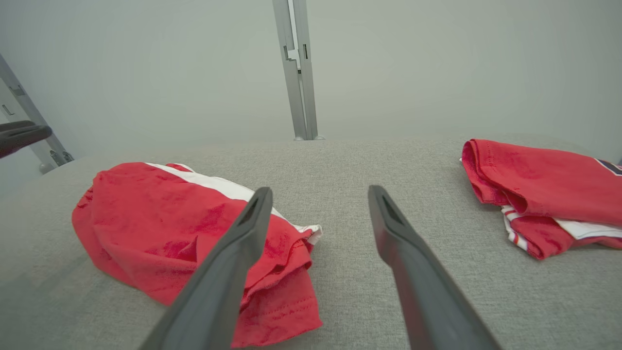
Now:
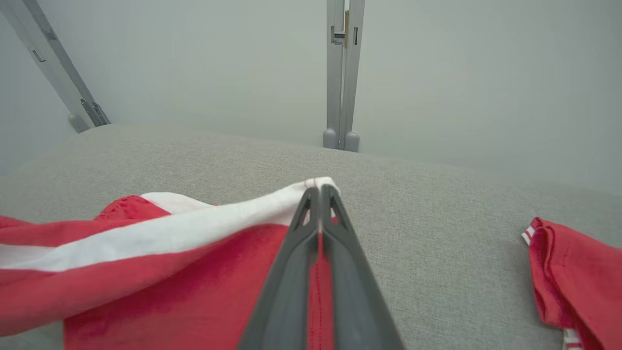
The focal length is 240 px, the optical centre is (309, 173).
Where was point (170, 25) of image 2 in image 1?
[140, 65]
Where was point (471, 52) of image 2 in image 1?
[400, 51]
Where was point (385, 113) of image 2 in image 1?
[343, 113]
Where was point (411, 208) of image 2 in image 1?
[370, 160]
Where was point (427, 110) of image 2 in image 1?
[377, 105]
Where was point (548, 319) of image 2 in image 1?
[485, 198]
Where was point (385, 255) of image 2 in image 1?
[352, 190]
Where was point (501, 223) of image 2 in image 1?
[442, 157]
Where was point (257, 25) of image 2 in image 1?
[220, 55]
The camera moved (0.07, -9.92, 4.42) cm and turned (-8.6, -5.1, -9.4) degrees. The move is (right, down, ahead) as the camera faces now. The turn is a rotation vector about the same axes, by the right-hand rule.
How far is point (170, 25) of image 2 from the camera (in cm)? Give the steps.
Same point in image 1: (140, 65)
Lens distortion: small
With the camera's turn undone = (140, 65) rotated by (8.6, 5.1, 9.4) degrees = (180, 0)
Parallax in y = 0 - 25 = -25 px
Pixels from centre = 0 - 173 = -173 px
Depth = (focal length · move down - pixels from centre · move ahead) / parallax = (240 · (-9.92) - (-173) · 4.42) / (-25) = (-2380.8 - (-764.66)) / (-25) = -1616.14 / (-25) = 64.6 cm
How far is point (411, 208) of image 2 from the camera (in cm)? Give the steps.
Same point in image 1: (370, 160)
Lens distortion: small
With the camera's turn undone = (370, 160) rotated by (8.6, 5.1, 9.4) degrees = (399, 135)
Parallax in y = 135 - 208 = -73 px
Pixels from centre = 135 - 173 = -38 px
Depth = (focal length · move down - pixels from centre · move ahead) / parallax = (240 · (-9.92) - (-38) · 4.42) / (-73) = (-2380.8 - (-167.96)) / (-73) = -2212.84 / (-73) = 30.3 cm
